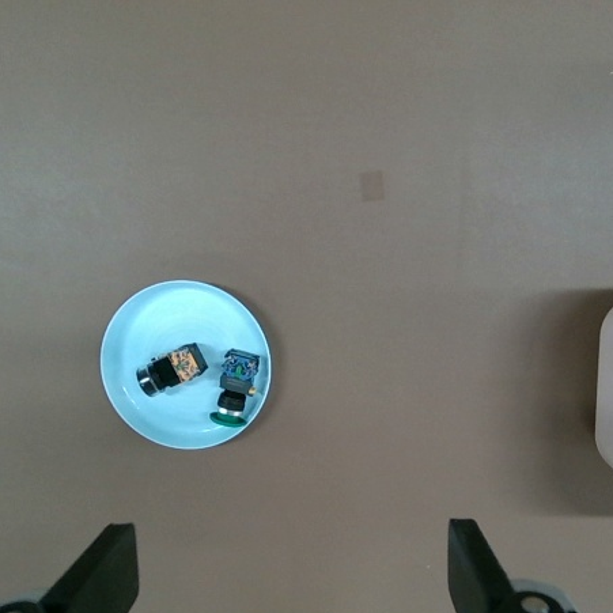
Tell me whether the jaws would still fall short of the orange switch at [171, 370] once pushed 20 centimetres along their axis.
Yes
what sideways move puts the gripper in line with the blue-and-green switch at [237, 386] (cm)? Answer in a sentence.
The left/right gap between the gripper fingers and the blue-and-green switch at [237, 386] measures 9 centimetres left.
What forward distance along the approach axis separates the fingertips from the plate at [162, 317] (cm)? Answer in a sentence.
In the gripper's forward direction, the gap from the tips to the plate at [162, 317] measures 41 centimetres.
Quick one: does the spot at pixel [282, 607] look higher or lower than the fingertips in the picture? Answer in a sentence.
In the picture, the spot at pixel [282, 607] appears lower than the fingertips.
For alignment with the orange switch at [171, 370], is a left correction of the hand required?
Yes
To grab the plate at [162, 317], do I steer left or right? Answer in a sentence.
To reach the plate at [162, 317], the hand has to go left.
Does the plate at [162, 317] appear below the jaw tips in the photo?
No.
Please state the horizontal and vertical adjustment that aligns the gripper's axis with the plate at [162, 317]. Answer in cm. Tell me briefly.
It's 17 centimetres left and 4 centimetres up.
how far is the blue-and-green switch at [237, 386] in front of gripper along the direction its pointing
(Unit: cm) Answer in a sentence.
The remaining forward travel before the fingers are even with the blue-and-green switch at [237, 386] is 39 centimetres.
